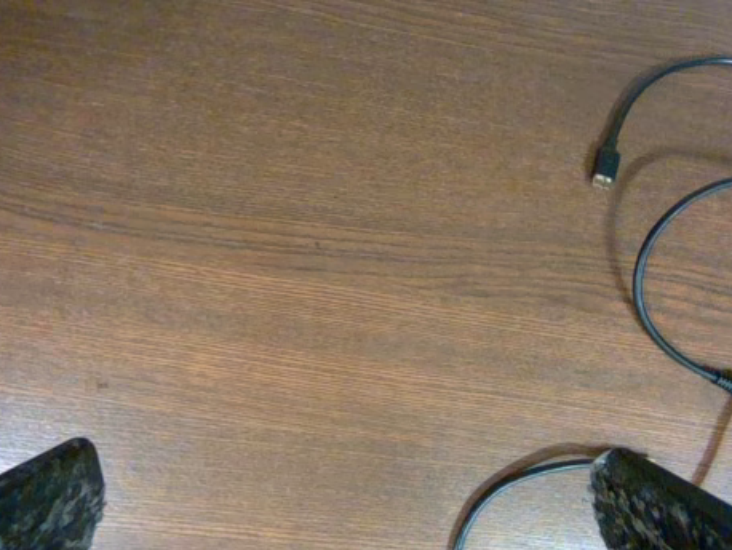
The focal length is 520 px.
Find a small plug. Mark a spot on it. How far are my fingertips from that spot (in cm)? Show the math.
Where the fingertips would meet: pixel (355, 472), depth ≈ 9.5 cm
Small plug: pixel (606, 160), depth ≈ 34.8 cm
Forward = object depth − fingertip depth = 34.8 − 9.5 = 25.3 cm
Right of the fingertips ≈ 16.7 cm
Down from the fingertips ≈ -12.0 cm
Straight-line distance = √(forward² + right² + down²) = √(25.3² + 16.7² + (-12.0)²) = 32.6 cm
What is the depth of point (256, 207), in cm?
33.9
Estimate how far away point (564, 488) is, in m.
0.337
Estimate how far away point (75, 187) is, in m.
0.333
